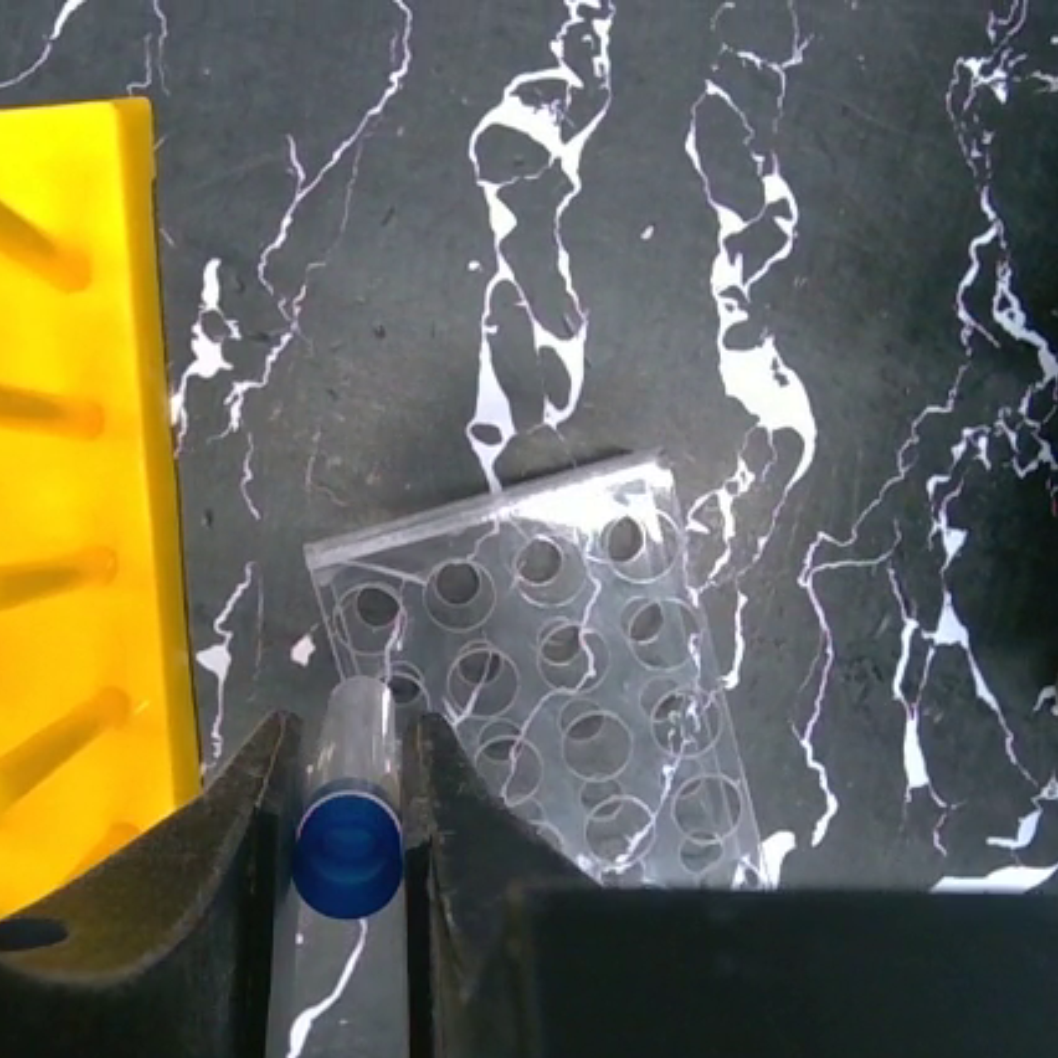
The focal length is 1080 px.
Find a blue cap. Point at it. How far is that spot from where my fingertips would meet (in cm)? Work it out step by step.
Where the fingertips would meet: at (352, 734), depth ≈ 14.9 cm
Blue cap: at (343, 858), depth ≈ 12.3 cm
Ahead = object depth − fingertip depth = 12.3 − 14.9 = -2.6 cm
Right of the fingertips ≈ 0.0 cm
Down from the fingertips ≈ 1.1 cm
Straight-line distance = √(ahead² + right² + down²) = √((-2.6)² + 0.0² + 1.1²) = 2.8 cm
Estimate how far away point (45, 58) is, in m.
0.24
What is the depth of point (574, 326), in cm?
24.3
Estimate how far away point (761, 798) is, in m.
0.25
